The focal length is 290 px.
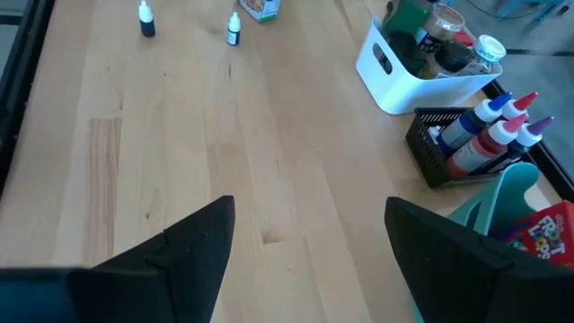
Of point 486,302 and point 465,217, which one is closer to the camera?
point 486,302

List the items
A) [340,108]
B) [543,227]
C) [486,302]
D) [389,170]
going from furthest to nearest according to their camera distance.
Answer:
[340,108] → [389,170] → [543,227] → [486,302]

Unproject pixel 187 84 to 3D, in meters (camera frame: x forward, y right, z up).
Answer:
(0.393, -0.132, 0.101)

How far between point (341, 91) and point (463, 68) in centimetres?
17.0

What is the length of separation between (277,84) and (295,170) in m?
0.145

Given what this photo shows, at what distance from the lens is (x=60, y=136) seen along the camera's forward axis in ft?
1.035

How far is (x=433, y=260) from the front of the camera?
0.256ft

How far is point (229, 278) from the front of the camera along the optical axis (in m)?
0.281

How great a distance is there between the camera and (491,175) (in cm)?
38.1

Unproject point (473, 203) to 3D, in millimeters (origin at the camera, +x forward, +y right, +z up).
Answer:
(294, 191, -45)

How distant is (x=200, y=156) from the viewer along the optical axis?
342 millimetres

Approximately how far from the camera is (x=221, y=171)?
1.112 ft

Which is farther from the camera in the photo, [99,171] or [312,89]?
[312,89]

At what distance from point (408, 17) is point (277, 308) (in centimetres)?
41.2

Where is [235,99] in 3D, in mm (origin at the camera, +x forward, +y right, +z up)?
(400, -69, 82)

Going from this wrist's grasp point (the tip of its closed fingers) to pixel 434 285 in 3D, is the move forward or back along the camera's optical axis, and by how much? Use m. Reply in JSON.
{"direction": "back", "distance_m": 0.031}

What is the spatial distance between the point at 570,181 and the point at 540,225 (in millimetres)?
266

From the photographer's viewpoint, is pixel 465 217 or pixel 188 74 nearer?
pixel 465 217

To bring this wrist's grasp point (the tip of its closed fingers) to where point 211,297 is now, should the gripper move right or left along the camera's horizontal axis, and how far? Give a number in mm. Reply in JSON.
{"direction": "left", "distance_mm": 32}

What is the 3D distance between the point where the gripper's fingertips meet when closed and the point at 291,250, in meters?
0.215

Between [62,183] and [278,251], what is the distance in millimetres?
230

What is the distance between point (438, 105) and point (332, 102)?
17.3 centimetres

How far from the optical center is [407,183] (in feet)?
1.296

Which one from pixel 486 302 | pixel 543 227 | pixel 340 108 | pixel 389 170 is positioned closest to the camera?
pixel 486 302

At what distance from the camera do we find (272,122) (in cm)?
39.4

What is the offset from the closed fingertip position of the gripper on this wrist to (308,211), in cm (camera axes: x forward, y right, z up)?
(23.0, 1.6, -4.2)

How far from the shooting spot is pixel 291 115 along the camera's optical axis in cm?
40.9
